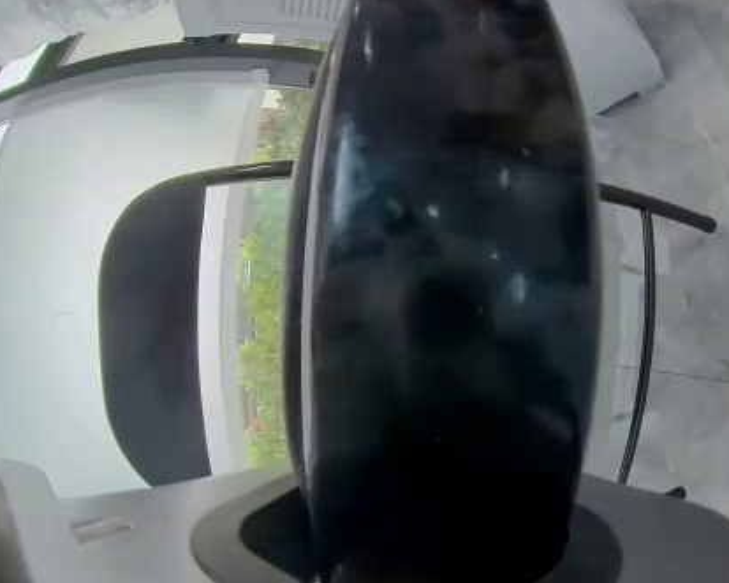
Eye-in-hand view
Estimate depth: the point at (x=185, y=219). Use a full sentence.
From the viewpoint of this photo, the point at (x=185, y=219) is 64.7 centimetres away.
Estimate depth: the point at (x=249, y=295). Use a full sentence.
From the viewpoint of this photo, the point at (x=249, y=295) is 74.7 centimetres away.
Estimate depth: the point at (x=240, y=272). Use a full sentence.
From the viewpoint of this photo, the point at (x=240, y=272) is 74.1 centimetres away.
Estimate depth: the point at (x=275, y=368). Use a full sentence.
From the viewpoint of this photo, the point at (x=275, y=368) is 74.0 centimetres away.
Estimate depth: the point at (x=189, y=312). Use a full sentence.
From the viewpoint of this photo, the point at (x=189, y=312) is 62.9 centimetres away.
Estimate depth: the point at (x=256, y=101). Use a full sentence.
From the viewpoint of this photo, the point at (x=256, y=101) is 77.8 centimetres away.
